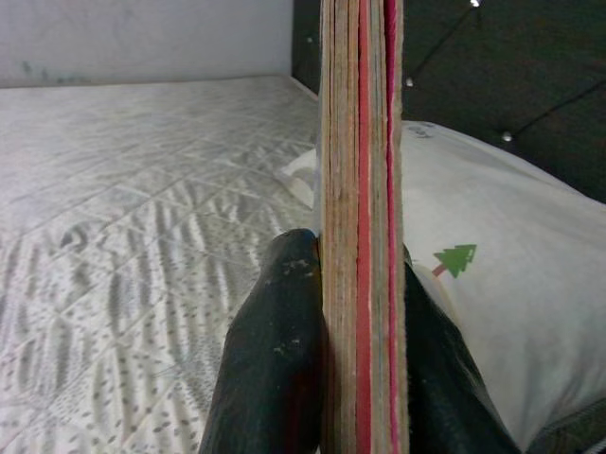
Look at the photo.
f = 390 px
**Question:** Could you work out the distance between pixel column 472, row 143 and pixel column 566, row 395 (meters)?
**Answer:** Close to 0.397 m.

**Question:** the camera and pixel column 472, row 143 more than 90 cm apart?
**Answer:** No.

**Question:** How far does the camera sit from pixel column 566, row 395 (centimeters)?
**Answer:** 36.9 cm, roughly.

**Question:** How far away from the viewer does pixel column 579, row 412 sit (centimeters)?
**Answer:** That's 39.7 cm.

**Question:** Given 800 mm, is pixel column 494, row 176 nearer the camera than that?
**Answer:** Yes.

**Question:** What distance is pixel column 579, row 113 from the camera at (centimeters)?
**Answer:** I'd estimate 55.1 cm.

